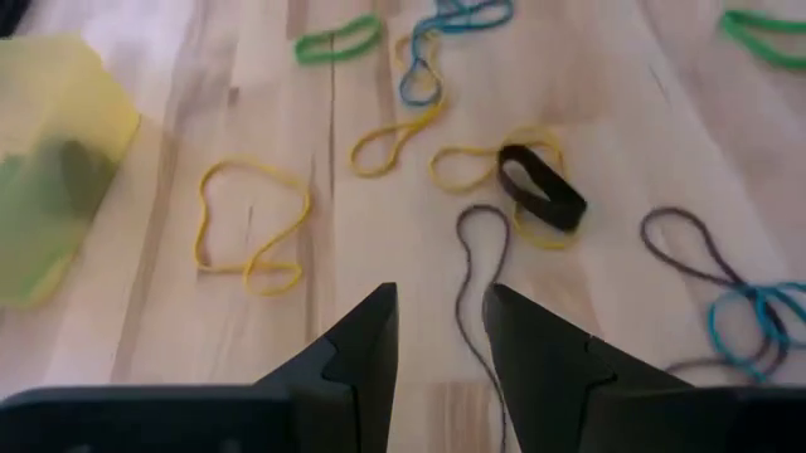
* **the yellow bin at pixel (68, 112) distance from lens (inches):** 10.5
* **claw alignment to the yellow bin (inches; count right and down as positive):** (-9.2, -1.5)
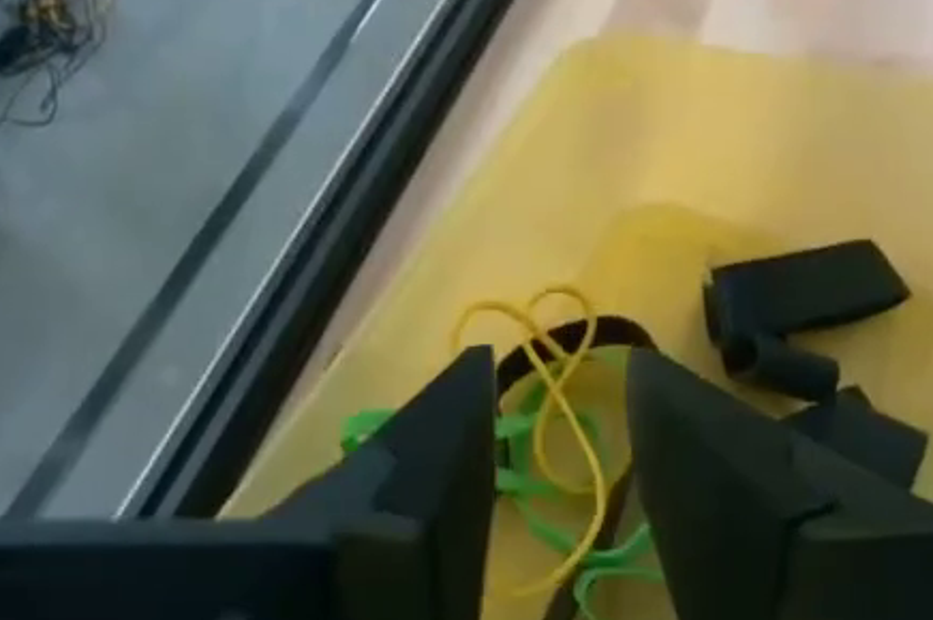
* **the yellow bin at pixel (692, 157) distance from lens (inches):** 8.6
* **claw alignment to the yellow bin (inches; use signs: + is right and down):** (2.0, -0.4)
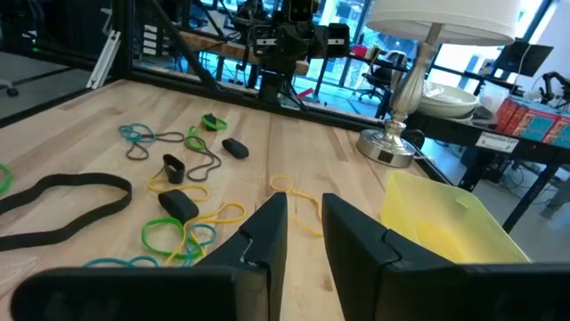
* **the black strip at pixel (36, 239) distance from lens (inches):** 10.0
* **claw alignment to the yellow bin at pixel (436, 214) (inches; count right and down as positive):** (8.7, 6.9)
